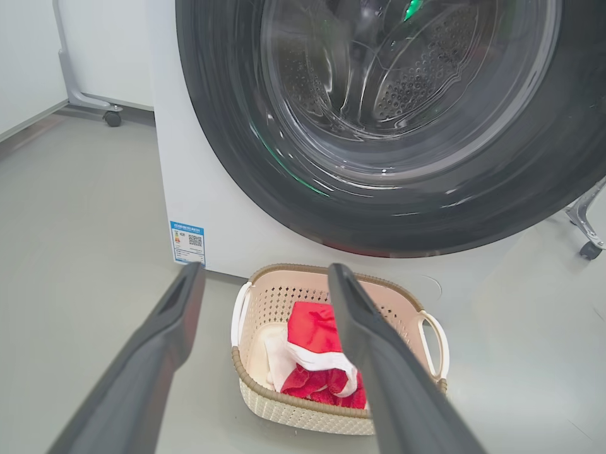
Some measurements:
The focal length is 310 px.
1. How far is pixel <457, 303> away from pixel <348, 144>, in metres?
0.369 meters
2. How far is pixel <300, 288> away from pixel <224, 218>, in metres?
0.175 meters
3. How far is pixel <216, 15> away from pixel <321, 359>, in metres?
0.422 meters
4. Depth to pixel <457, 303>, please. Answer in metres.
0.601 meters
5. How much further away from here is pixel <300, 288> than pixel <216, 15>, in metres?
0.206 meters
6. Compute the depth of pixel <321, 359> in camera coordinates. Answer in metres.
0.397 meters
